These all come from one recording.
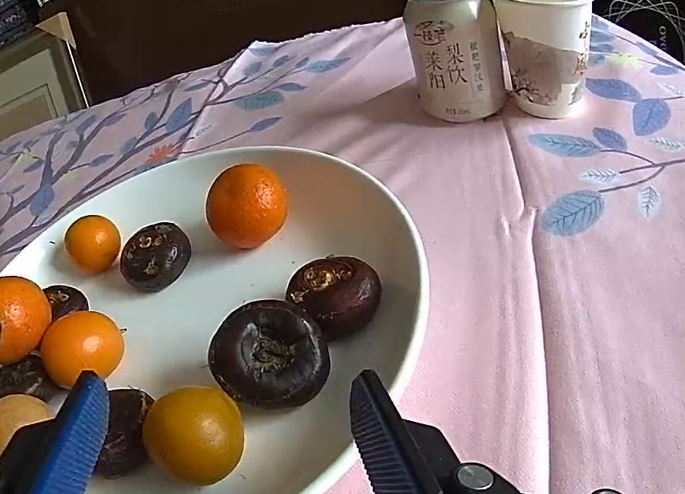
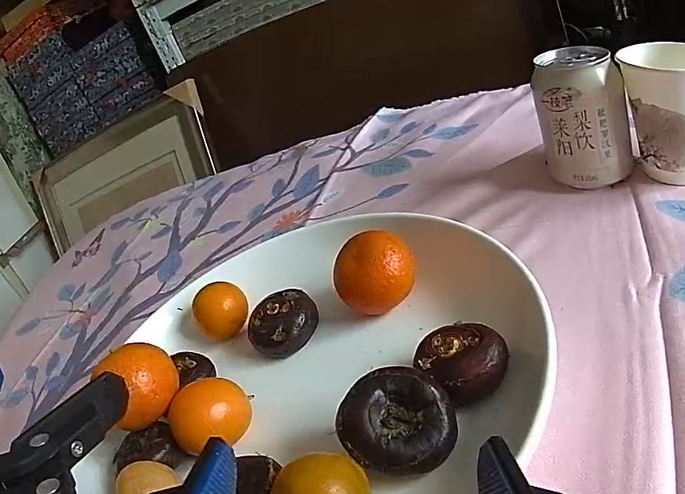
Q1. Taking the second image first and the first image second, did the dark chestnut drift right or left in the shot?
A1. Left

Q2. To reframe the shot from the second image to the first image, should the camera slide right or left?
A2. Right

